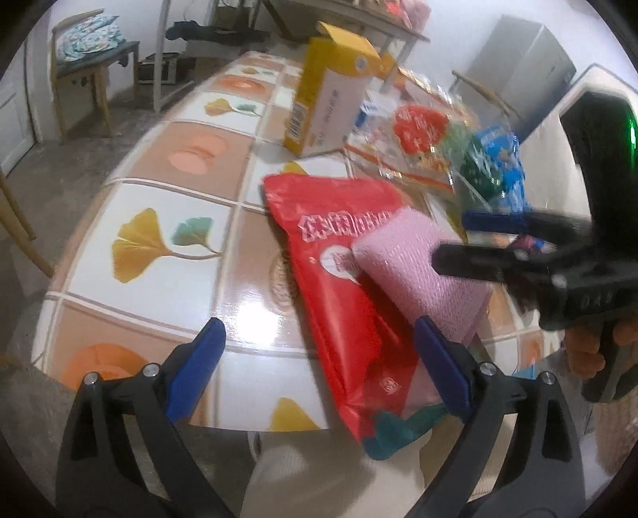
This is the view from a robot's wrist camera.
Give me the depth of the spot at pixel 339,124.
~8.8 in
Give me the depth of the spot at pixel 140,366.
~3.5 in
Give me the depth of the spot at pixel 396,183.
~10.7 in
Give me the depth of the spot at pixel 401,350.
~5.5 in
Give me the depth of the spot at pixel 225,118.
~8.7 in
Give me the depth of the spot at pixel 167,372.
~2.6 in
